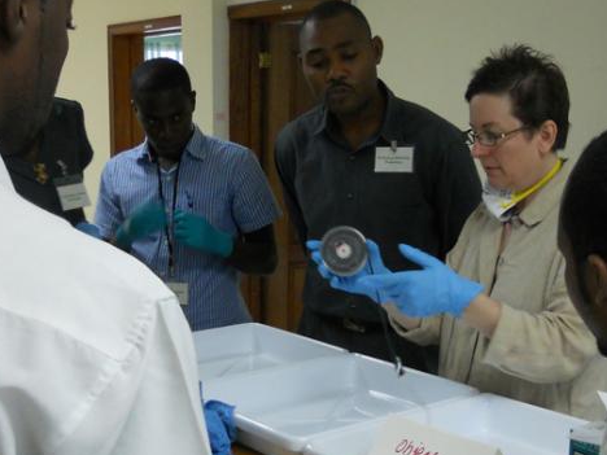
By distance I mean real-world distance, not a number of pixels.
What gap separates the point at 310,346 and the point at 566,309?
0.76 meters

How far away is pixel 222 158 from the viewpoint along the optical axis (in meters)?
2.82

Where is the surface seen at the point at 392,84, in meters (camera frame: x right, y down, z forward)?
(0.40, -0.64, 4.03)

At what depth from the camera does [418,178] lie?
2.62 meters

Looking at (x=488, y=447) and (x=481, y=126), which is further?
(x=481, y=126)

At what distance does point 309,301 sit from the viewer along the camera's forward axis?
269 cm

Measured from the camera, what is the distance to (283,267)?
15.8 feet

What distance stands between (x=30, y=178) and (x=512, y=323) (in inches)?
60.0

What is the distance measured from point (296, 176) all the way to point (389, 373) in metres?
1.08

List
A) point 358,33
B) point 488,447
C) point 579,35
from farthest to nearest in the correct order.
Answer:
point 579,35, point 358,33, point 488,447

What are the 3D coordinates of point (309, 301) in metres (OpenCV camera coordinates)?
(0.02, 0.23, 2.69)

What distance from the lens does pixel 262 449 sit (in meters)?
1.59

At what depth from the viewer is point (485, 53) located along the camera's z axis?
11.8 ft

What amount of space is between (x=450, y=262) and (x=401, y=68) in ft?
6.89

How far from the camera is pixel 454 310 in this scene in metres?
1.79

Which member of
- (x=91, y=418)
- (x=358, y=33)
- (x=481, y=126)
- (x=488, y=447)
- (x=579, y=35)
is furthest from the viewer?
(x=579, y=35)

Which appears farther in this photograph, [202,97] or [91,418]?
[202,97]

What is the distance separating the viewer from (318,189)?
278 cm

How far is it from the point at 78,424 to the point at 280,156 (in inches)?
94.9

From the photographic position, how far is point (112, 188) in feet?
9.53

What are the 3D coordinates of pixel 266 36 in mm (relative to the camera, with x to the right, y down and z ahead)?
(-204, -1047, 4921)

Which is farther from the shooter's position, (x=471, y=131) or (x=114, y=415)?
(x=471, y=131)
